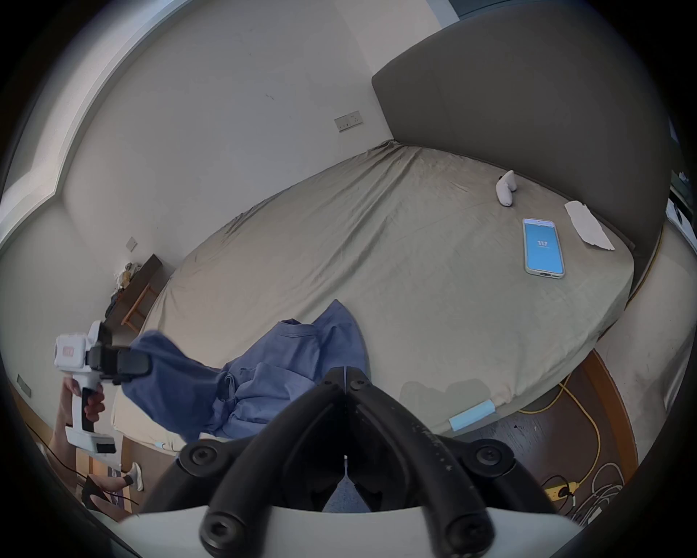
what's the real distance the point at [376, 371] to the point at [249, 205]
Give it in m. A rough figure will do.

1.50 meters

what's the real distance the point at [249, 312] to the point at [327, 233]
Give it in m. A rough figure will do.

0.30 meters

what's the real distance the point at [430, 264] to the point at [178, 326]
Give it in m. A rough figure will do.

0.86 meters

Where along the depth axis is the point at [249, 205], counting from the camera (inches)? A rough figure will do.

53 inches

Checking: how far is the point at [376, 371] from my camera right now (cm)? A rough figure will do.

25 centimeters

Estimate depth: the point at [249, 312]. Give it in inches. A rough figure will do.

18 inches

